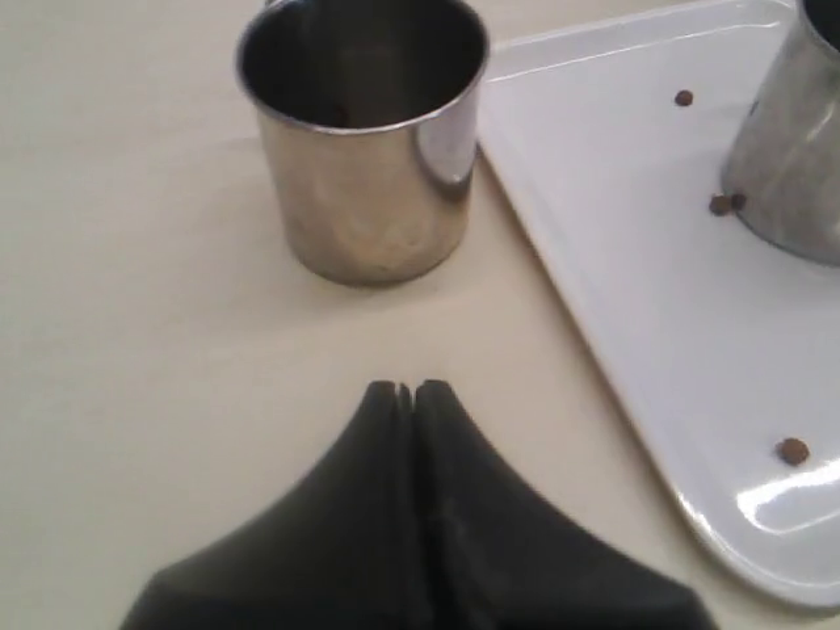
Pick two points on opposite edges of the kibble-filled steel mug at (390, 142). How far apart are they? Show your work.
Physical span ≈ 7.1 cm
Edge pixels: (263, 142), (475, 142)
Span in the image = 475 - 263 = 212 px
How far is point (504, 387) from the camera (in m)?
0.22
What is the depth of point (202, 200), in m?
0.28
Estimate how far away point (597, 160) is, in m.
0.29
